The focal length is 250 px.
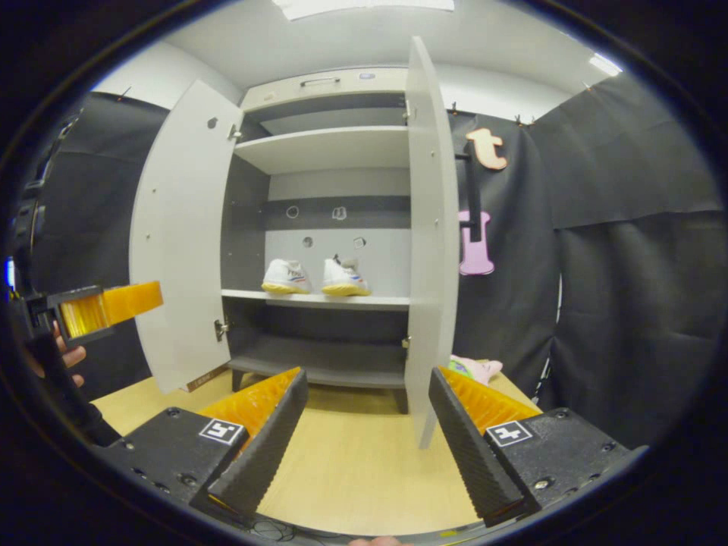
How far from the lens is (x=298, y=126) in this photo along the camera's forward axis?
0.67 m

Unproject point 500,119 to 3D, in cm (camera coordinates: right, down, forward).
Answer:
(75.9, -99.3, 93.4)

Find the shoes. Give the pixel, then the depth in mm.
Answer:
(341, 279), 466 mm

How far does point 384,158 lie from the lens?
2.172 feet

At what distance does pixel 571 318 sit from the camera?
2.491 feet

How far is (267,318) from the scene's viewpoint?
2.587 ft

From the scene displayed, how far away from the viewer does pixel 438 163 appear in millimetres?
223

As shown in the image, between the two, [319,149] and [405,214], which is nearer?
[319,149]

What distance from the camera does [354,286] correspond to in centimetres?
47.8

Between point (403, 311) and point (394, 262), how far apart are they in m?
0.17

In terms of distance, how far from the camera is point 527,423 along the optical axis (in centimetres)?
6.1

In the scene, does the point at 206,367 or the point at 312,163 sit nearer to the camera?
the point at 206,367

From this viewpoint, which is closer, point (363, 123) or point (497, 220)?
point (363, 123)

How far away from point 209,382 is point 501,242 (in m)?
1.26

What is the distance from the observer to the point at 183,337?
38.5 centimetres

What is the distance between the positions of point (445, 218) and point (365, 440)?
49.6cm

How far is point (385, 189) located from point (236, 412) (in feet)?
2.54

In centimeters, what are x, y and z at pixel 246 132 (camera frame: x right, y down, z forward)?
(-36.1, -49.3, 56.0)
